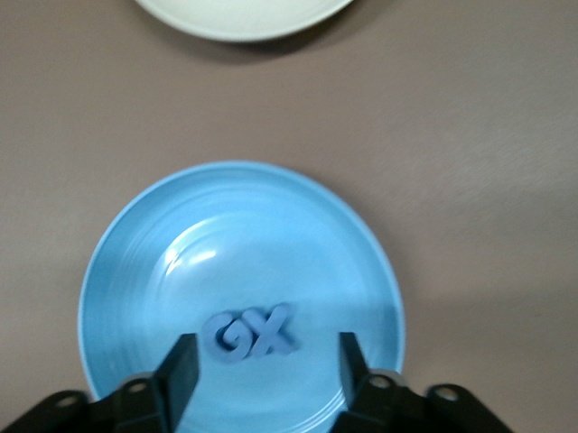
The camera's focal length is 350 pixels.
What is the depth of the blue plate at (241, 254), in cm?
21.5
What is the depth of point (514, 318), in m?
0.21
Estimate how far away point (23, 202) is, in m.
0.26
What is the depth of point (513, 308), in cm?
21.3
